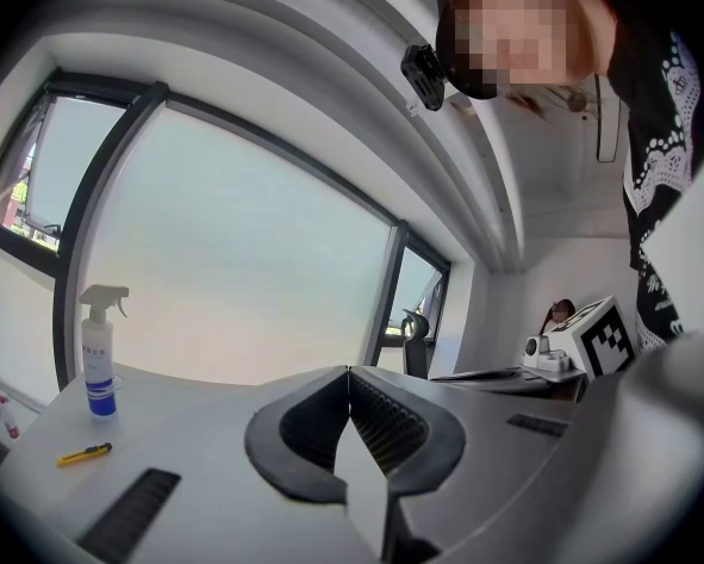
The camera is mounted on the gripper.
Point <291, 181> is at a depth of 817 millimetres.
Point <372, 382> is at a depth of 85 millimetres.
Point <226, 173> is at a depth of 629 millimetres.
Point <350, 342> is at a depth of 1133 millimetres.
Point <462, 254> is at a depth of 1459 millimetres.
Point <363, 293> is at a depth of 1168 millimetres.
